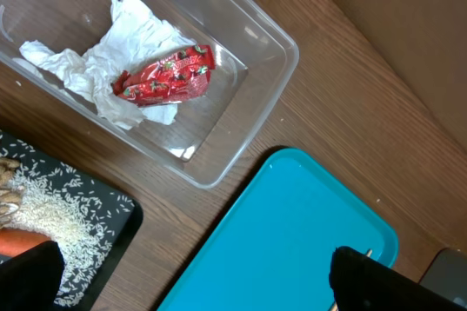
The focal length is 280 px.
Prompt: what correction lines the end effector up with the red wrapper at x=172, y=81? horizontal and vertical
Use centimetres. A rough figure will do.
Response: left 3, up 1

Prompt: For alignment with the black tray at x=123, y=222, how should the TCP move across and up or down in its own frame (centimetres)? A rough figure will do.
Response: left 10, down 17

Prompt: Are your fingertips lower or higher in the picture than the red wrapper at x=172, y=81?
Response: lower

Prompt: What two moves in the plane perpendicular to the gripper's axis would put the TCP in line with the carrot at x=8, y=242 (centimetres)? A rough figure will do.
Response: left 22, down 16

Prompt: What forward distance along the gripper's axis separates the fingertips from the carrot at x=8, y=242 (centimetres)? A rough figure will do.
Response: 17

